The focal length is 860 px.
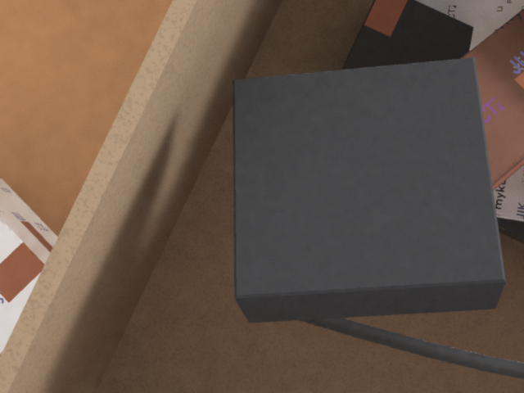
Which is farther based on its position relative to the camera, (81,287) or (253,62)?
(253,62)

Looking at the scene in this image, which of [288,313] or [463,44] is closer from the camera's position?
[288,313]

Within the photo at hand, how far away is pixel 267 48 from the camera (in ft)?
1.544

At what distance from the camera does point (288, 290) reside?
0.861 feet

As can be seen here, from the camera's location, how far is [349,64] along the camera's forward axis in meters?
0.429

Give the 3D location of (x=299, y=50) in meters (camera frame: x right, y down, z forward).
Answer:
(0.020, -0.080, 0.470)

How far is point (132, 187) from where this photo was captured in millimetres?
289

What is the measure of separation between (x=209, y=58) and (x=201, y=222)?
0.158m

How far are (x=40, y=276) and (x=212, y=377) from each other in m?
0.228

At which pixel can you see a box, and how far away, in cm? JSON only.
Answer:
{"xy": [363, 194], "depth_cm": 27.1}

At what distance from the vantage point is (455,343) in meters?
0.461

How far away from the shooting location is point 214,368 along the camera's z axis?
0.460m

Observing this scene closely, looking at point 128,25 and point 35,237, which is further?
point 128,25

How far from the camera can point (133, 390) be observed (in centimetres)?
45.9

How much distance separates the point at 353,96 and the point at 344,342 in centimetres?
20.8

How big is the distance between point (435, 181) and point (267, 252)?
0.188 feet

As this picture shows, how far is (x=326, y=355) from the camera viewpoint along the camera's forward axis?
1.510 ft

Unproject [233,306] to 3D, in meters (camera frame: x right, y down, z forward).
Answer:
(-0.015, 0.059, 0.462)
